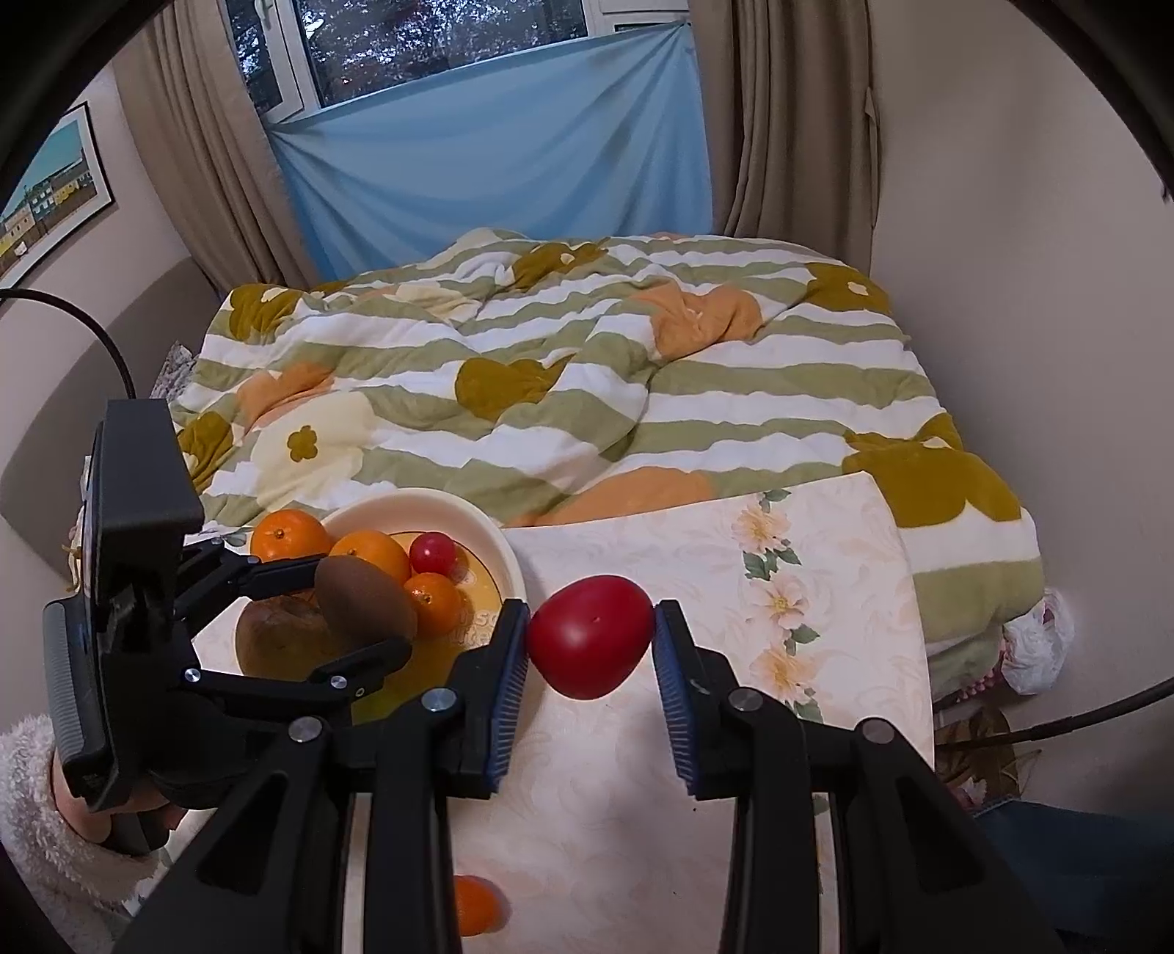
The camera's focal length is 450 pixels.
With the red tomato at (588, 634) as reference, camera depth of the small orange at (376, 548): farther.
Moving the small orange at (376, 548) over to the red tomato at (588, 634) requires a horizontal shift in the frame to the right.
